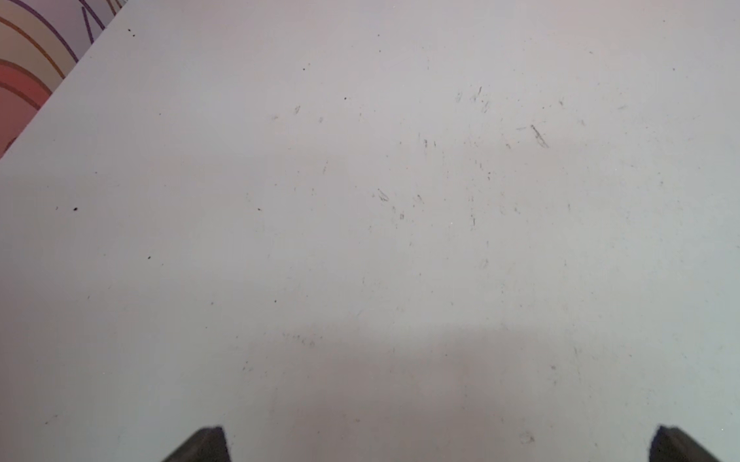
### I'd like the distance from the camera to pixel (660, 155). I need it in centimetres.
The depth is 18.9 centimetres.

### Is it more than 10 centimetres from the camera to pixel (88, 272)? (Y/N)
Y

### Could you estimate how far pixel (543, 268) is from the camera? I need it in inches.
The camera is 6.8 inches from pixel (543, 268).

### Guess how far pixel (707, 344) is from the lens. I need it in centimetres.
Roughly 14.3 centimetres from the viewpoint.

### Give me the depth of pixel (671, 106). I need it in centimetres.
Depth: 20.4 centimetres.

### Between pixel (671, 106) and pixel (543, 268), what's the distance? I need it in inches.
Approximately 4.6 inches.

